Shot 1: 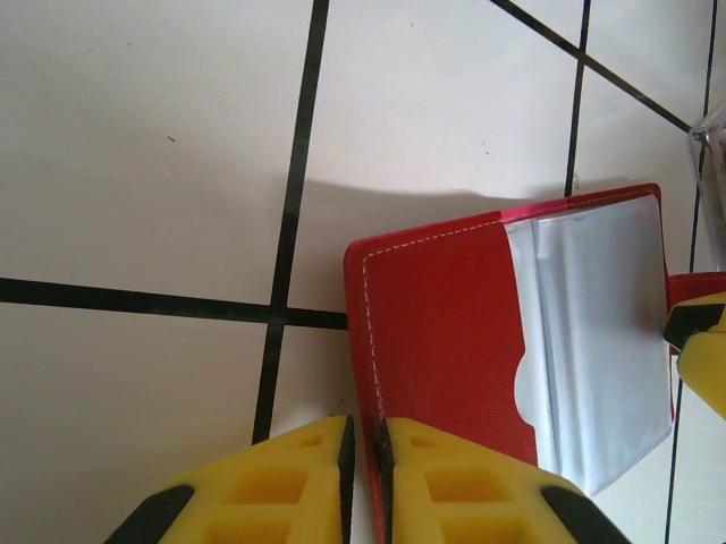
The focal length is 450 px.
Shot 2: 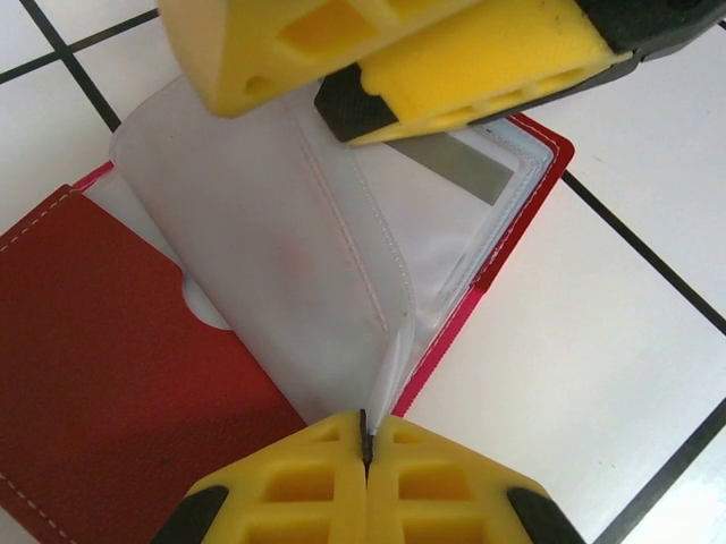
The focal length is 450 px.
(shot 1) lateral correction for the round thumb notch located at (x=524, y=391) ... Right.
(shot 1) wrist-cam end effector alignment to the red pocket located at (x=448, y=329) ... Right: 20 mm and up: 12 mm.
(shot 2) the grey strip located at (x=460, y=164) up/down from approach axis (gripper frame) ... Up: 43 mm.
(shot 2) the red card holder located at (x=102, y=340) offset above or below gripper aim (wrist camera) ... Up: 12 mm.
